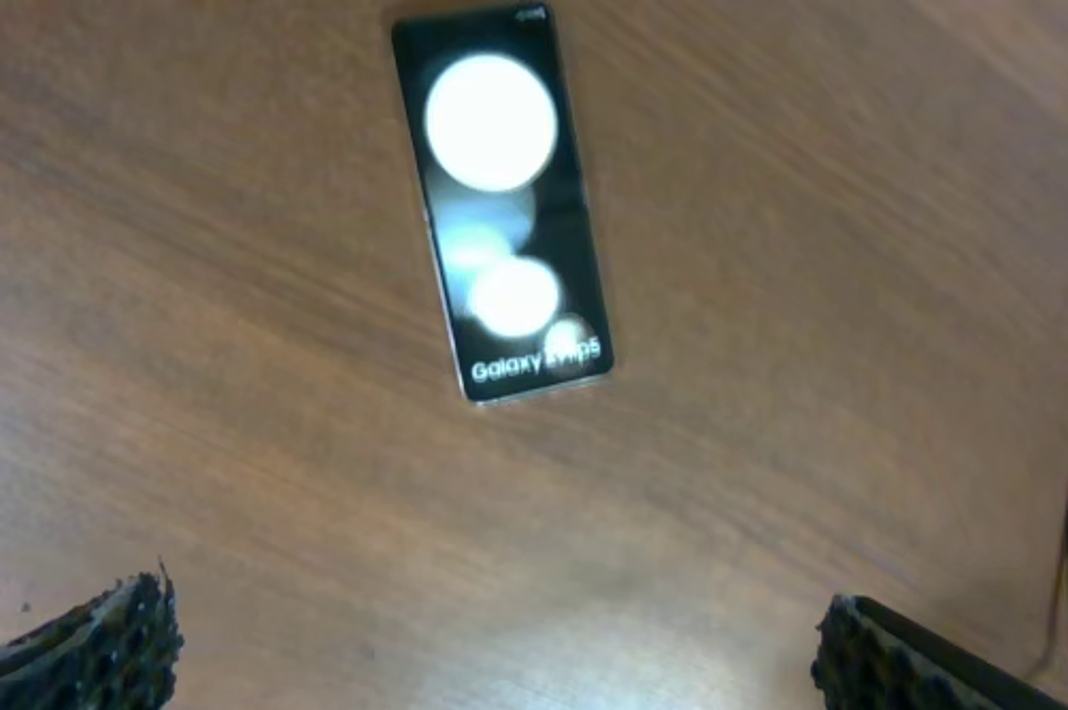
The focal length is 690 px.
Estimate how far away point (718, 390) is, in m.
0.336
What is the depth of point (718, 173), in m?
0.324
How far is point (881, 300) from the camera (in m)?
0.347
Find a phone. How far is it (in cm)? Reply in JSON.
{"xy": [479, 66], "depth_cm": 29.3}
